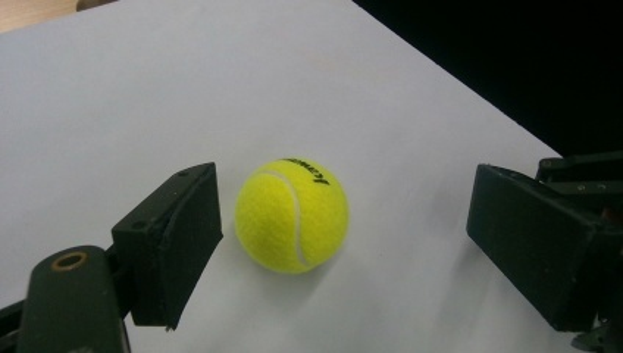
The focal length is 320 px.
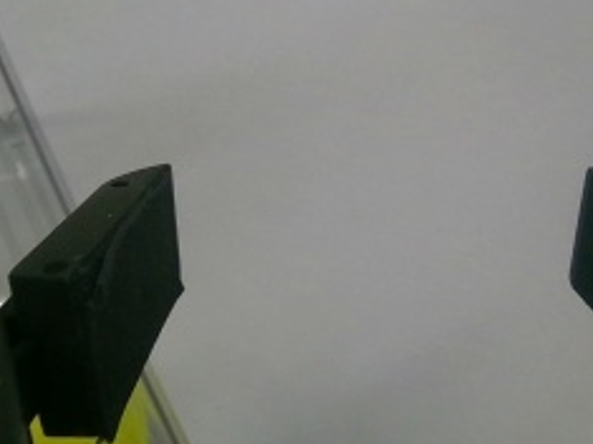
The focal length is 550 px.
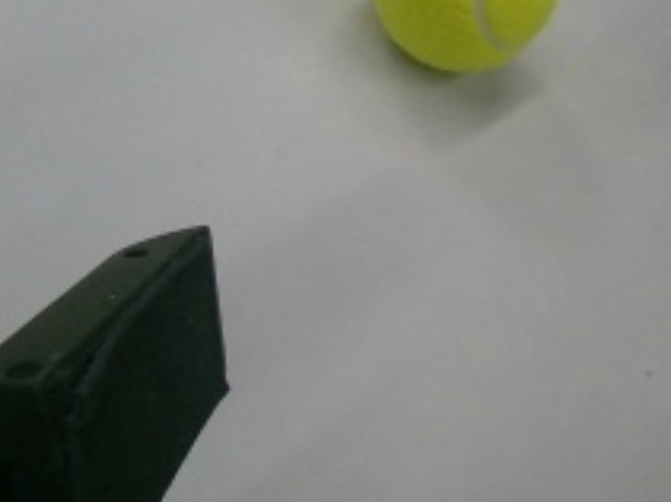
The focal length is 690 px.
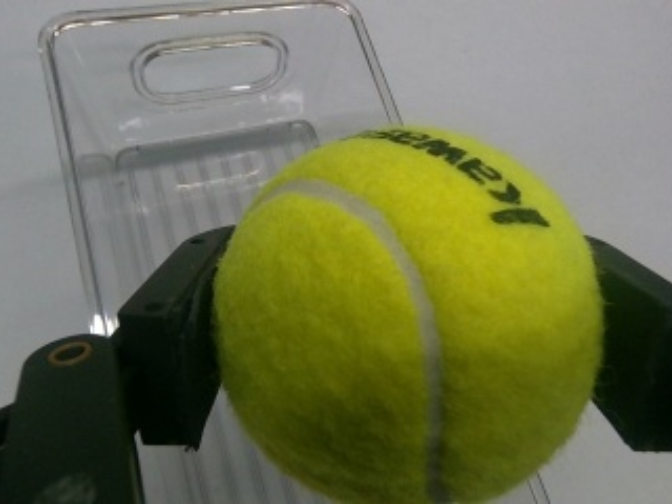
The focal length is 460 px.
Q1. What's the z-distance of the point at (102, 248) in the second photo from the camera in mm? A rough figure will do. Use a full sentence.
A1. In camera coordinates, the point at (102, 248) in the second photo has a depth of 73 mm.

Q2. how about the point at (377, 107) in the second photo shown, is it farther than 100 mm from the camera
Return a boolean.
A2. true

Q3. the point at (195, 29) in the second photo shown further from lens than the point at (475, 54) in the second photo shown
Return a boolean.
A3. false

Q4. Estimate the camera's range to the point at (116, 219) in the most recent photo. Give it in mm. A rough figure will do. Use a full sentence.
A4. Seen from the camera, the point at (116, 219) in the most recent photo lies at a depth of 197 mm.

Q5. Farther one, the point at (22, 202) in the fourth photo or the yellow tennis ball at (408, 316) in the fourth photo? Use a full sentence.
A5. Of the point at (22, 202) in the fourth photo and the yellow tennis ball at (408, 316) in the fourth photo, the one with the larger depth is the point at (22, 202) in the fourth photo.

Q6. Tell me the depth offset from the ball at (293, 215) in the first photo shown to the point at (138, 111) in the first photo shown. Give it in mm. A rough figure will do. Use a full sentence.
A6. Subtracting the depth of the ball at (293, 215) in the first photo shown from that of the point at (138, 111) in the first photo shown gives 72 mm.

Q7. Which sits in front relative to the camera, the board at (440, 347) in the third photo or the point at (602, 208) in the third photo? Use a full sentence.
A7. Comparing how far the board at (440, 347) in the third photo and the point at (602, 208) in the third photo are from the camera, the nearer is the board at (440, 347) in the third photo.

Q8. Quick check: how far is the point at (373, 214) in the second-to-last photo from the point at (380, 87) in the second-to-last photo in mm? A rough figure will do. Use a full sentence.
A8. The actual distance between the point at (373, 214) in the second-to-last photo and the point at (380, 87) in the second-to-last photo is close to 54 mm.

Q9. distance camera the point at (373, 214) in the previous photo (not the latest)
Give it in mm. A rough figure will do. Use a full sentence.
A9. The depth of the point at (373, 214) in the previous photo (not the latest) is 223 mm.

